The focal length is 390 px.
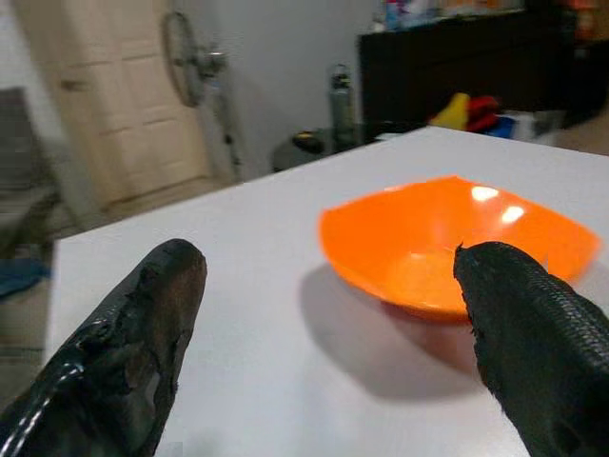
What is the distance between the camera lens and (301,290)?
14.41 inches

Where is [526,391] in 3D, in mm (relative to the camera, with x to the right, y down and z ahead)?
(41, 31, 71)

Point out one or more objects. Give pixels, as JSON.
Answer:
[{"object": "dark cabinet", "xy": [457, 67]}, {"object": "standing fan", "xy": [195, 61]}]

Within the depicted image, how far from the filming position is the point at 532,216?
0.34 meters

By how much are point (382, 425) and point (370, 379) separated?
0.04 m

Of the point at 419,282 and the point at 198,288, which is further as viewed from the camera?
the point at 419,282

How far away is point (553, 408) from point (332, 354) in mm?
242

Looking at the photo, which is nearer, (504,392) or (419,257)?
(504,392)

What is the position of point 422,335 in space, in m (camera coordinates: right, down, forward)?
(0.091, 0.086, 0.299)

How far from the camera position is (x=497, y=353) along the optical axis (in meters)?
0.08

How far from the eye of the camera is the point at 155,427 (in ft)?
0.23

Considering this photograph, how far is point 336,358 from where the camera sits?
0.954ft

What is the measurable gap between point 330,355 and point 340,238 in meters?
0.11

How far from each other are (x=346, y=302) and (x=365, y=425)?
0.12 meters

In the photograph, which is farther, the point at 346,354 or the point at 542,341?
the point at 346,354

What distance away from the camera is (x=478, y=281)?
0.290 ft

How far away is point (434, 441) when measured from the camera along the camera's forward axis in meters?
0.23

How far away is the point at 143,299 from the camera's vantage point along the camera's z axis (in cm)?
7.1
